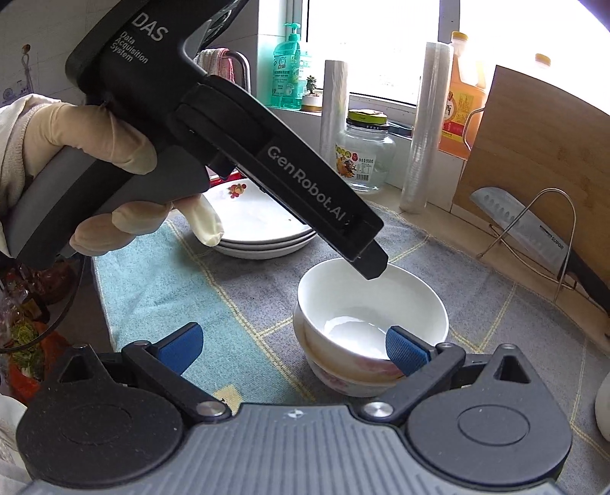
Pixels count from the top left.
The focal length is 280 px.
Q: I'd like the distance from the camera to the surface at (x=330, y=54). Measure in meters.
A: The camera is 0.672 m from the surface at (x=330, y=54).
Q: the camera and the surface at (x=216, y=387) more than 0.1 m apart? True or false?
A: true
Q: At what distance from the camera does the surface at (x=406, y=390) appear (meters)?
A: It's 0.062 m away.
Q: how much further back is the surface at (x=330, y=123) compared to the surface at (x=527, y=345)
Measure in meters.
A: The surface at (x=330, y=123) is 0.303 m farther back.
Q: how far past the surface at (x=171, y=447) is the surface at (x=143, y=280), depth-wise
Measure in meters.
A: Around 0.254 m deeper.
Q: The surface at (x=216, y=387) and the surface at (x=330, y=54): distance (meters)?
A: Close to 0.868 m.
